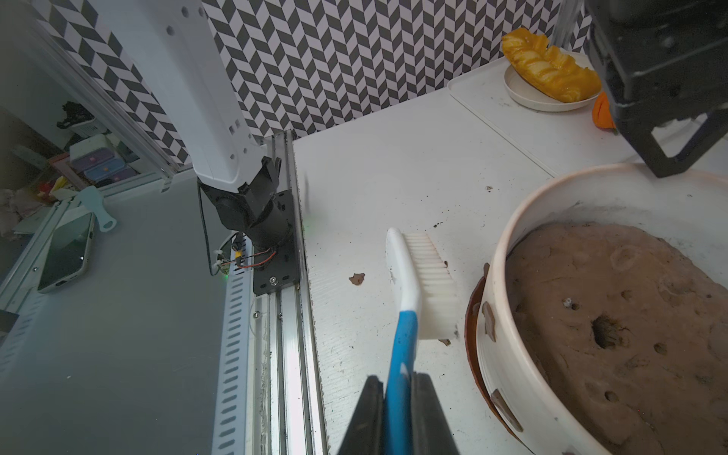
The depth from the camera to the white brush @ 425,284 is 11.9cm.
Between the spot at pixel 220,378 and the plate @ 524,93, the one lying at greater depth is the plate @ 524,93.
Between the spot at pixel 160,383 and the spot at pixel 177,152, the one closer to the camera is the spot at pixel 160,383.
